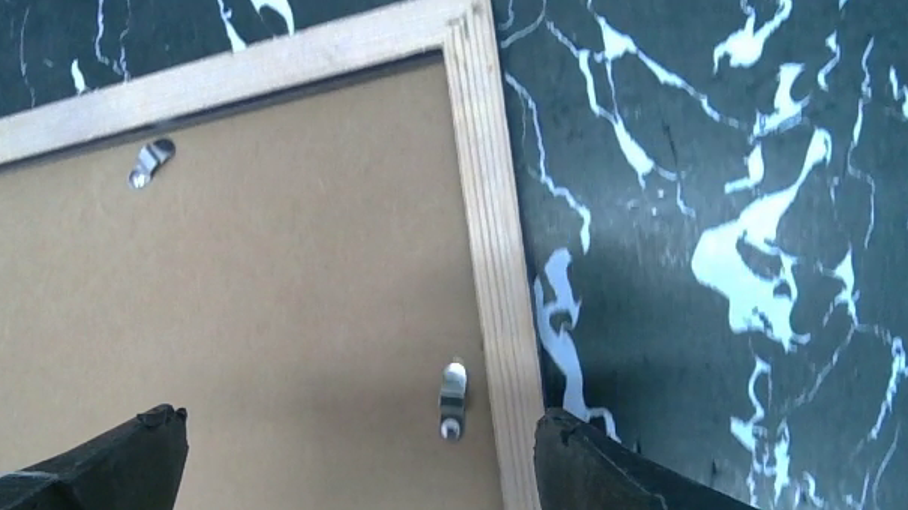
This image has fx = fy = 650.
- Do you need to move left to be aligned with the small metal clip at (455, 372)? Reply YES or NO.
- NO
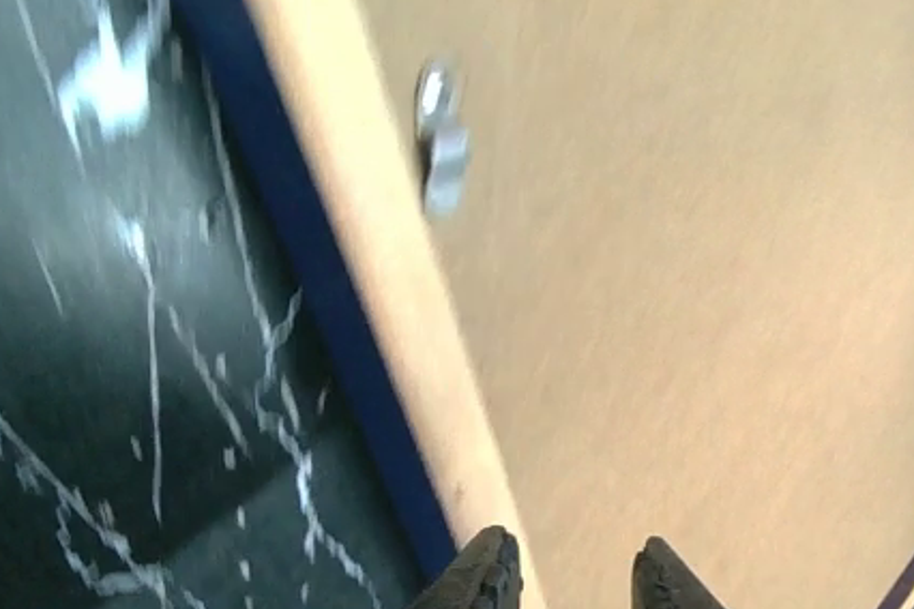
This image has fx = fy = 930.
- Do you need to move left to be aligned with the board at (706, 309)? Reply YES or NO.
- NO
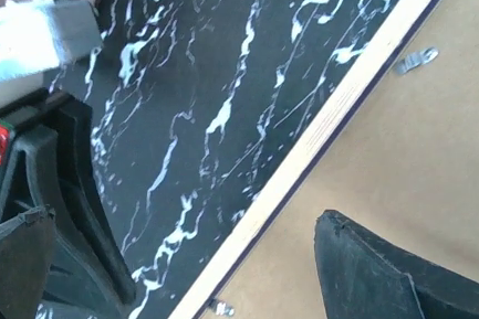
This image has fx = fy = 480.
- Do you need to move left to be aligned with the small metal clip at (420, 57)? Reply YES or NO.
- NO
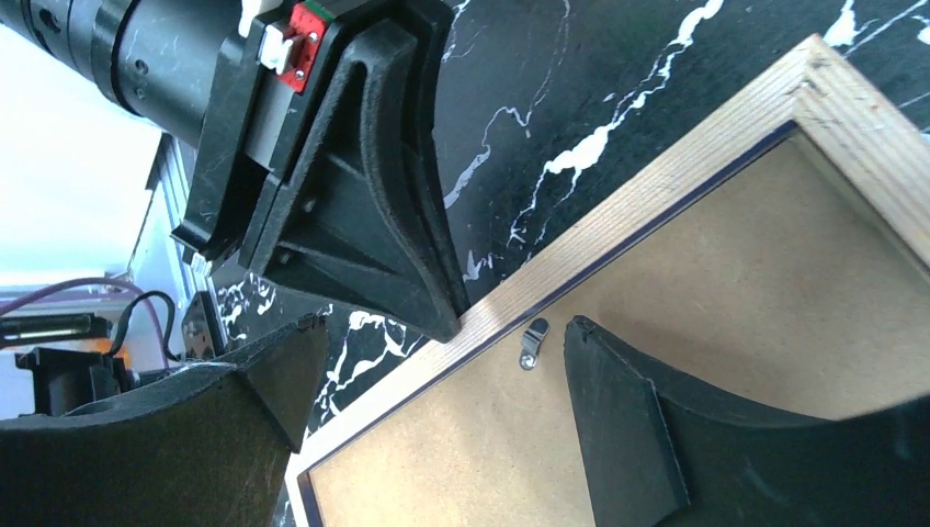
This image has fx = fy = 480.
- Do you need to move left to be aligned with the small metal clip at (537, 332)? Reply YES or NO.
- NO
